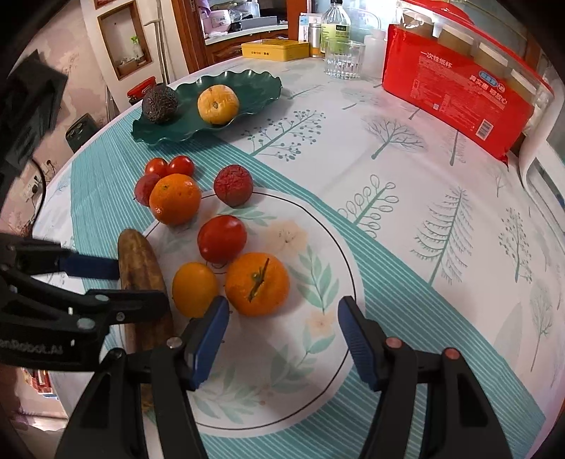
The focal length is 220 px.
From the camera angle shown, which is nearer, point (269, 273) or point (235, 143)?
point (269, 273)

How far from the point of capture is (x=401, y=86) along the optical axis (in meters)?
0.272

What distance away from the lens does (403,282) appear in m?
0.144

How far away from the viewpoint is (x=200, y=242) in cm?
14.3

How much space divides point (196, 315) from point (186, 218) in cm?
8.0

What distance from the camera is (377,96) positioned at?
29.0 centimetres

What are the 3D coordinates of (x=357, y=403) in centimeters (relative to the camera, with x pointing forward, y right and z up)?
(10.6, 4.9, -10.5)

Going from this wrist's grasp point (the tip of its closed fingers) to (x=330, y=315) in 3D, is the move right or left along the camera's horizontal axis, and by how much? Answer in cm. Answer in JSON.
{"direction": "right", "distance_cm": 3.1}

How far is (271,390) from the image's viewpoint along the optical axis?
4.52 inches

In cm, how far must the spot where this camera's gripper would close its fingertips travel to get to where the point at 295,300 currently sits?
1.5

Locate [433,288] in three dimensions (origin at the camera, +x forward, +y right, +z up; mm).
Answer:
(139, 119, -36)

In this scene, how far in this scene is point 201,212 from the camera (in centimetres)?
18.1

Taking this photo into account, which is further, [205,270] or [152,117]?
[152,117]

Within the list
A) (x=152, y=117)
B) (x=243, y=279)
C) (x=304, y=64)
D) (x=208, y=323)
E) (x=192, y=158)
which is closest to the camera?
(x=208, y=323)

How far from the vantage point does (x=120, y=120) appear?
32.6 centimetres

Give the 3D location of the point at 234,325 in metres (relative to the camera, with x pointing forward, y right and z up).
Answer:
(0.136, -0.033, -0.056)

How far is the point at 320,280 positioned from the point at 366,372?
3.21 inches

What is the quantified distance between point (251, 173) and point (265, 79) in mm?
220

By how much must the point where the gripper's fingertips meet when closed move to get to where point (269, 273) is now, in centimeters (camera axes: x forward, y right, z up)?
(-1.0, -0.9, 2.0)

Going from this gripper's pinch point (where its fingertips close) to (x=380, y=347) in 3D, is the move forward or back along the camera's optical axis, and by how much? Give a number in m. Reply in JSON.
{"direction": "back", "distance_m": 0.057}

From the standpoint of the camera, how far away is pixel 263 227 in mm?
171

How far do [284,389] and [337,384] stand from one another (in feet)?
0.111

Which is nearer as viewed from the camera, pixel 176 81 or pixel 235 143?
pixel 235 143

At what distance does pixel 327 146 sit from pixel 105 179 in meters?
0.303

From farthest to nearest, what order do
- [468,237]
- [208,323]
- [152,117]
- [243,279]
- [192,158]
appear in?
1. [152,117]
2. [192,158]
3. [468,237]
4. [243,279]
5. [208,323]

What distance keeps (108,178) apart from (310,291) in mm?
305

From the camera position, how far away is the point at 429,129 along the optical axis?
24.5 cm
